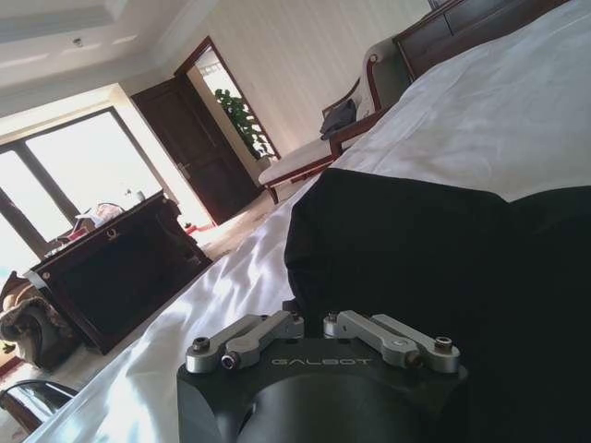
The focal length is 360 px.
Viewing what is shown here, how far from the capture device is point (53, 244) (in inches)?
164.29

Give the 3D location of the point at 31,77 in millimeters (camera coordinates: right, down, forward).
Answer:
(-2625, -1507, 3637)

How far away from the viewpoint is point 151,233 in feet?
10.060

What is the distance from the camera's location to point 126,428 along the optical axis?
1.061 feet

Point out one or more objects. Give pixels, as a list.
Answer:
- shirt [434, 259]

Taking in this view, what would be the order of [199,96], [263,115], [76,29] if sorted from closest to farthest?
[76,29]
[263,115]
[199,96]

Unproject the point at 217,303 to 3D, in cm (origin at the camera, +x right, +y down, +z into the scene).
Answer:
(-9.7, 10.3, 47.7)

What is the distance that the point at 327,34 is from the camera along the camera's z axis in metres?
3.538

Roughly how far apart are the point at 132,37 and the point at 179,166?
153.3cm

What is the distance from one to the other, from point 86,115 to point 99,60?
0.807 meters

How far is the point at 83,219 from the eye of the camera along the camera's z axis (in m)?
3.140

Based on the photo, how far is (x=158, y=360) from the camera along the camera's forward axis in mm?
416

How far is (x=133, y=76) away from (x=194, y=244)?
8.474 ft

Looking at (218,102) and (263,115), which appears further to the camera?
(218,102)

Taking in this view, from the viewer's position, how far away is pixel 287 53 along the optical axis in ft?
12.706

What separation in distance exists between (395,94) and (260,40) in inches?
69.98

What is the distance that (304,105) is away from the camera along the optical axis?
13.438ft
